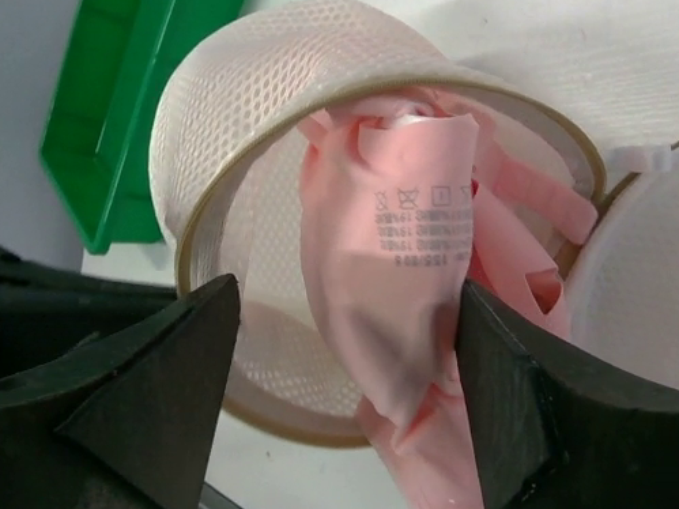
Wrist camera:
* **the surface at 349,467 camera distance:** 32.4 centimetres
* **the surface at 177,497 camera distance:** 10.8 centimetres
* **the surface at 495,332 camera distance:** 10.4 centimetres
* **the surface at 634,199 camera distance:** 21.3 centimetres
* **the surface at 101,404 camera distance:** 7.7 centimetres
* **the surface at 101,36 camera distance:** 60.3 centimetres
